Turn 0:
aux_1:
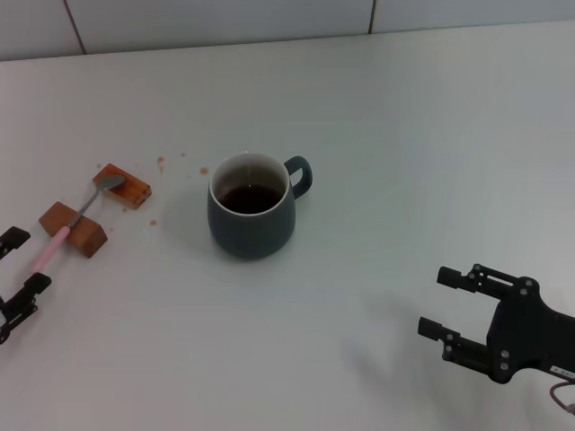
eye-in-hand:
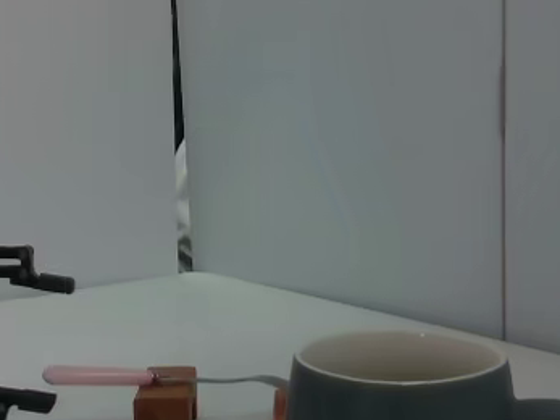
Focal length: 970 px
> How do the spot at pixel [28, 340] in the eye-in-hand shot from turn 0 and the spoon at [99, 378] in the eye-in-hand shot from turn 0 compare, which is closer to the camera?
spoon at [99, 378] in the eye-in-hand shot from turn 0
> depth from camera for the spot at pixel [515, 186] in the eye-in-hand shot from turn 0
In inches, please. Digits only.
28.7
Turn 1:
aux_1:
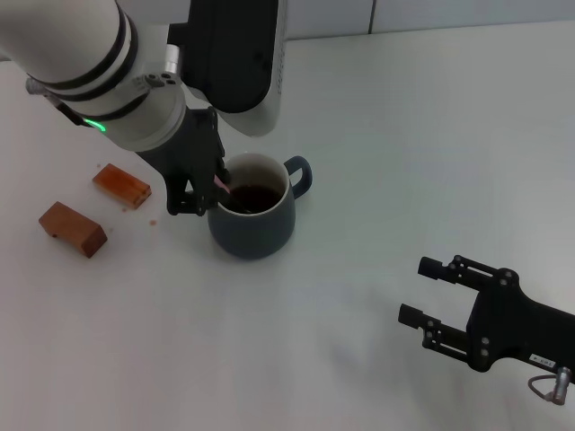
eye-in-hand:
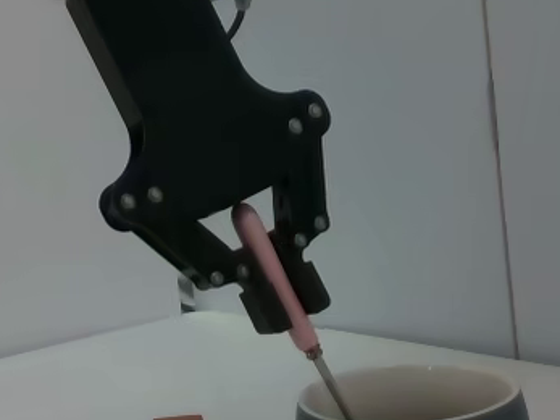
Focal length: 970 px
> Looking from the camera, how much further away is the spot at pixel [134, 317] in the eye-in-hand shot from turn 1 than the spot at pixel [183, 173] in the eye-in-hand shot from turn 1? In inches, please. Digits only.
27.1
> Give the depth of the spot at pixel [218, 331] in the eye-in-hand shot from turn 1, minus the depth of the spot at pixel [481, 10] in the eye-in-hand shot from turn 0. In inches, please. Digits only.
7.8
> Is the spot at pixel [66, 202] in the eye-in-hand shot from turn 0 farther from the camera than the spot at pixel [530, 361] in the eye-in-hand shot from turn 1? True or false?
True.
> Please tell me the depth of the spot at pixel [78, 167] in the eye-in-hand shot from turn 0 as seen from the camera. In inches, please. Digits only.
38.3
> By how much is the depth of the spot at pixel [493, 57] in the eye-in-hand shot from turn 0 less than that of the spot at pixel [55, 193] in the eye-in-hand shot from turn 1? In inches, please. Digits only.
8.5
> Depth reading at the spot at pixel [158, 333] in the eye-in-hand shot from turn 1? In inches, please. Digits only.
37.4
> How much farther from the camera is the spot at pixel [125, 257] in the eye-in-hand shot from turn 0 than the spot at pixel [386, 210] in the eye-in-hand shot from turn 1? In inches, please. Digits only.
7.8
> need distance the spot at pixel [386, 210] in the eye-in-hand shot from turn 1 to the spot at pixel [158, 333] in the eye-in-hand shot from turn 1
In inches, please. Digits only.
10.7
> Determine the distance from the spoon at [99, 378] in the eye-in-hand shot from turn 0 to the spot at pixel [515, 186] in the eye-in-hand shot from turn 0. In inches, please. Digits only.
13.7
